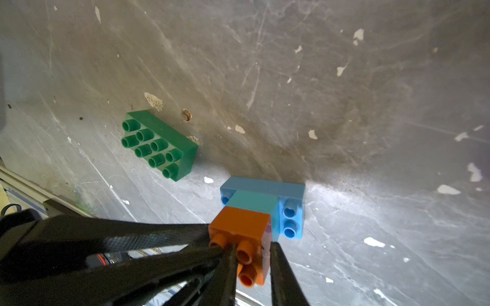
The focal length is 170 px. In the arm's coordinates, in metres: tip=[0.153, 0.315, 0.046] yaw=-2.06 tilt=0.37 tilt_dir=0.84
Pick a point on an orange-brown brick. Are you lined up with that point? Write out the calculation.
Orange-brown brick: pixel (239, 226)
Spot straight below the gripper: (251, 252)
Offset right in the image ≈ -0.005 m
Offset up in the image ≈ 0.016 m
Image right, in the arm's axes = (cos(yaw), sin(yaw)) = (cos(-2.06), sin(-2.06)) = (-0.470, -0.883)
Image up, in the arm's axes = (-sin(yaw), cos(yaw)) = (0.883, -0.470)
Move = offset right * image right + offset up * image up = -0.005 * (-0.470, -0.883) + 0.016 * (0.883, -0.470) = (0.016, -0.003) m
New position = tip + move = (0.153, 0.315) + (0.016, -0.003) = (0.169, 0.312) m
Distance to move = sqrt(0.016^2 + (-0.003)^2) = 0.016 m
Lined up (within 0.02 m)? 0.016 < 0.02, so yes
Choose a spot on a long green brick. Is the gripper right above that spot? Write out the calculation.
Long green brick: pixel (157, 143)
Spot straight below the gripper: (251, 252)
Offset right in the image ≈ -0.086 m
Offset up in the image ≈ 0.040 m
Image right, in the arm's axes = (cos(yaw), sin(yaw)) = (cos(-2.06), sin(-2.06)) = (-0.470, -0.883)
Image up, in the arm's axes = (-sin(yaw), cos(yaw)) = (0.883, -0.470)
Move = offset right * image right + offset up * image up = -0.086 * (-0.470, -0.883) + 0.040 * (0.883, -0.470) = (0.076, 0.057) m
New position = tip + move = (0.153, 0.315) + (0.076, 0.057) = (0.229, 0.372) m
Distance to move = sqrt(0.076^2 + 0.057^2) = 0.095 m
Lined up (within 0.02 m)? 0.095 >= 0.02, so no
